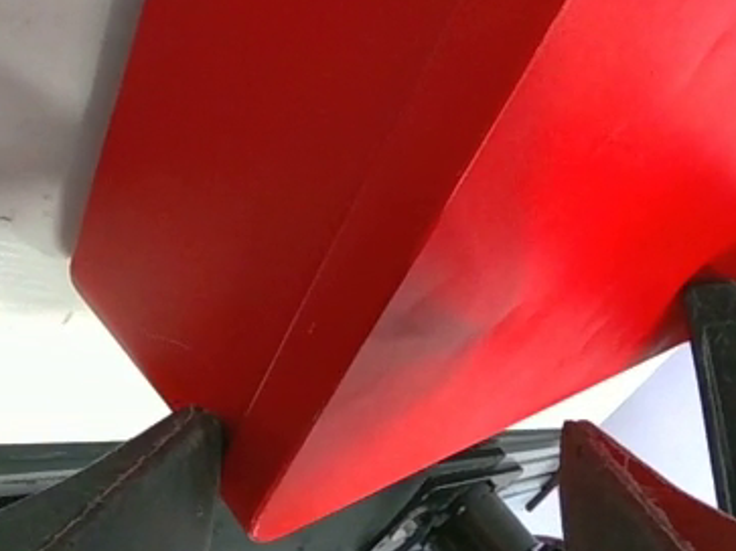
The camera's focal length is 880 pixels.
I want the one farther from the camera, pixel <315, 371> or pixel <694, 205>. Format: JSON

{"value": "pixel <694, 205>"}

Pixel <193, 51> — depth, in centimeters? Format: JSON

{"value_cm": 13.8}

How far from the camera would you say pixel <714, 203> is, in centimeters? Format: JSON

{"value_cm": 18.8}

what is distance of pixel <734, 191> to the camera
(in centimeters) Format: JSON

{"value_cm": 19.3}

